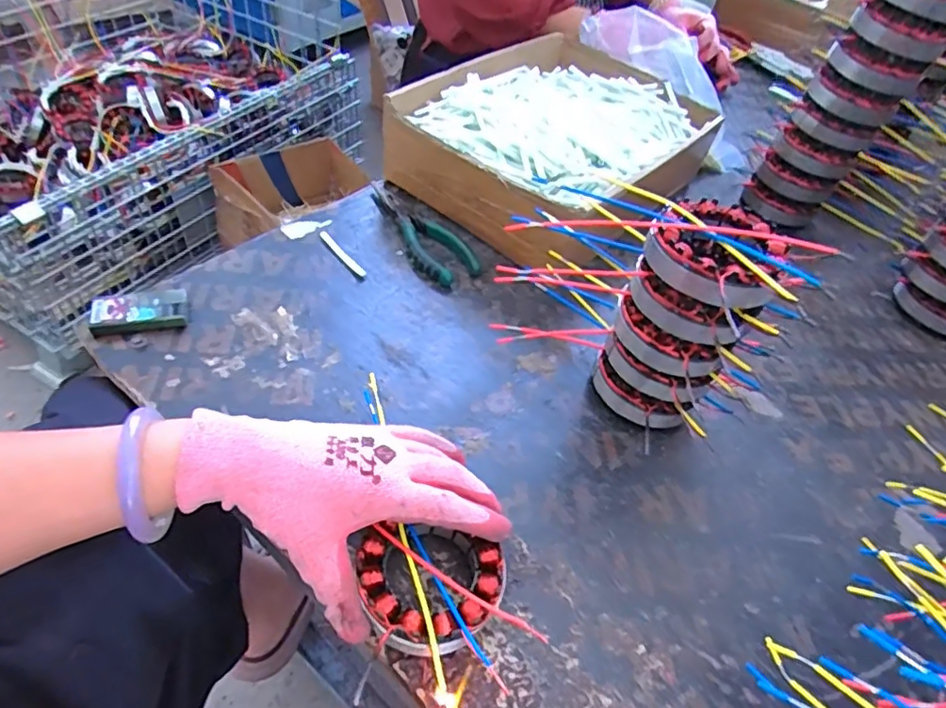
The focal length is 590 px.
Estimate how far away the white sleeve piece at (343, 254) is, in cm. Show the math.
Endpoints: (319, 231), (365, 278)
Real size: about 6.1 cm
Apparent size = sqrt((365 - 319)^2 + (278 - 231)^2) = 66 px
Depth = focal length * real size / apparent size = 590 * 6.1 / 66 = 54.5 cm
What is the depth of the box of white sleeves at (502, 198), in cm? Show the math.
Endpoints: (385, 175), (722, 116)
Real size: about 37.4 cm
Apparent size = sqrt((722 - 385)^2 + (175 - 116)^2) = 342 px
Depth = focal length * real size / apparent size = 590 * 37.4 / 342 = 64.5 cm
